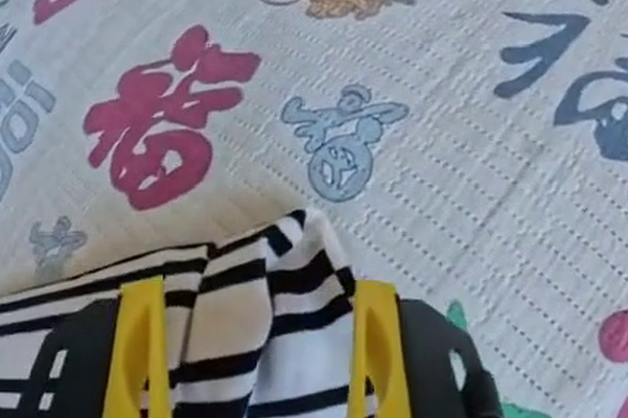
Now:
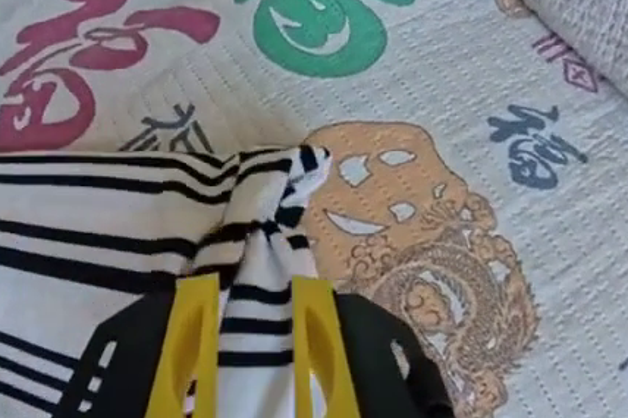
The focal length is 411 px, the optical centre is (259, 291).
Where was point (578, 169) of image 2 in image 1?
out of view
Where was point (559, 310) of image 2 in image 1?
out of view
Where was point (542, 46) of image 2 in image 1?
out of view
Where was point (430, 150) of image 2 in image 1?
out of view
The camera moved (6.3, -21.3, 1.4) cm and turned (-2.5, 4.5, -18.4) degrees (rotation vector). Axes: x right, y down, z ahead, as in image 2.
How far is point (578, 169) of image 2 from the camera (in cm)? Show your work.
In image 1: out of view, so can't triangulate
Depth ~ 17.8 cm
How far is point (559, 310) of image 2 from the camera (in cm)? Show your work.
In image 1: out of view, so can't triangulate
Depth ~ 16.8 cm
